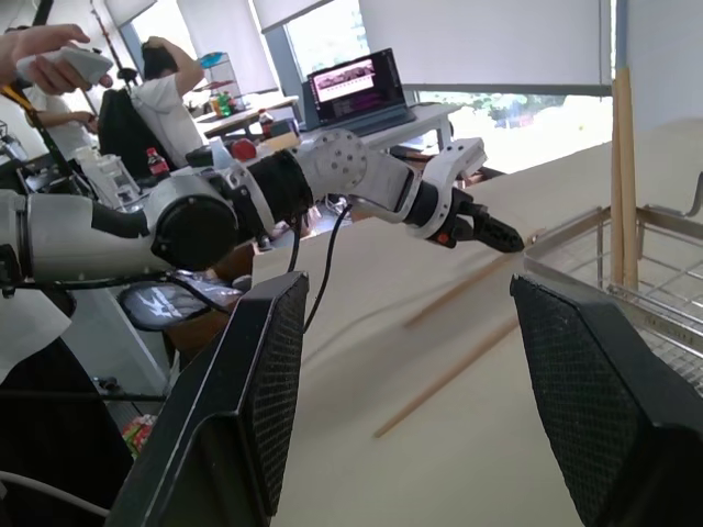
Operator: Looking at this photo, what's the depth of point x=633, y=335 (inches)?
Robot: Approx. 2.6 in.
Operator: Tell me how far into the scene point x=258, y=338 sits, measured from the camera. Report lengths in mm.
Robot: Approx. 68 mm.
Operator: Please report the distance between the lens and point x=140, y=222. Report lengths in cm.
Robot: Approx. 33.3 cm.
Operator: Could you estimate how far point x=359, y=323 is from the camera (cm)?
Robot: Approx. 48.7 cm.
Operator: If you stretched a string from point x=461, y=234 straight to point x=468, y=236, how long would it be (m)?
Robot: Approx. 0.013 m.
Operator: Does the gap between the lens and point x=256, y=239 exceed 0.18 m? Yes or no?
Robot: Yes.
